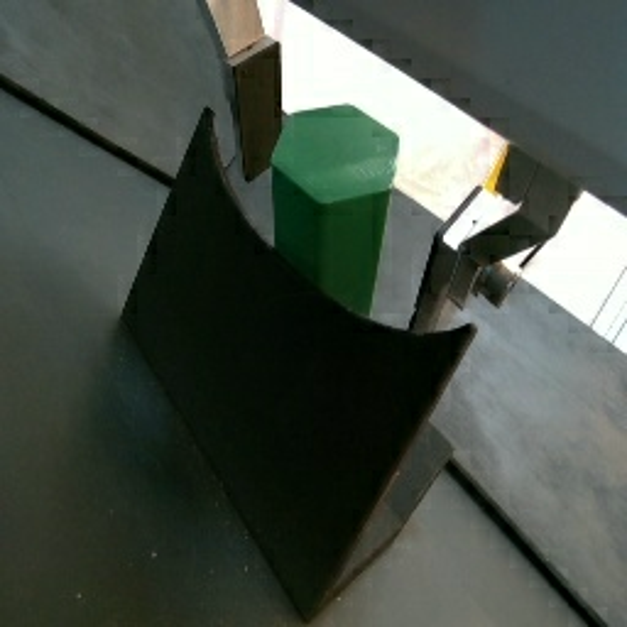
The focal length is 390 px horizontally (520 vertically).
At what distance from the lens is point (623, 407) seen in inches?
12.73

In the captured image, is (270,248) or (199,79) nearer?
(270,248)

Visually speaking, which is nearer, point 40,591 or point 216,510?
point 40,591

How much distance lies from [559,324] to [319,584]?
366 mm

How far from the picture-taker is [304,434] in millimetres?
112

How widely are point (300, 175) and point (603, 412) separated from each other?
13.48 inches

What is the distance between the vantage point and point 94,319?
14.7 centimetres

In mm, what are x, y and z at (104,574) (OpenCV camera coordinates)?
(-42, 40, 79)

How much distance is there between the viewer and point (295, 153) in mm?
114

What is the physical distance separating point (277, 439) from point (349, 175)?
0.204 feet

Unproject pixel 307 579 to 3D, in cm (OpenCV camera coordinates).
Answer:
(0.0, 5.5, 10.6)

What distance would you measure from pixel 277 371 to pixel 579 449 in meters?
0.299

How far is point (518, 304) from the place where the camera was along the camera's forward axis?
38.5 cm

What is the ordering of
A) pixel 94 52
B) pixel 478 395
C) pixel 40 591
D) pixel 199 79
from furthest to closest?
pixel 199 79 → pixel 94 52 → pixel 478 395 → pixel 40 591

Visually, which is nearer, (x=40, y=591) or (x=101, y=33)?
(x=40, y=591)

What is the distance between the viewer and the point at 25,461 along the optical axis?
8.7 centimetres

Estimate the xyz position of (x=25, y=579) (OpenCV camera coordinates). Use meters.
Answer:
(-0.052, 0.036, 0.070)

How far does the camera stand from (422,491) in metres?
0.175

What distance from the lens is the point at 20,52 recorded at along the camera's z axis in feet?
1.012

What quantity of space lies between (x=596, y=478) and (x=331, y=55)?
2.065 ft

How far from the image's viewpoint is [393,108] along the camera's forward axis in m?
0.617

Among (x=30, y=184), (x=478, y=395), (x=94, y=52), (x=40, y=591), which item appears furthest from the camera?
(x=94, y=52)

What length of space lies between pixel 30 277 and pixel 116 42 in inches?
12.75
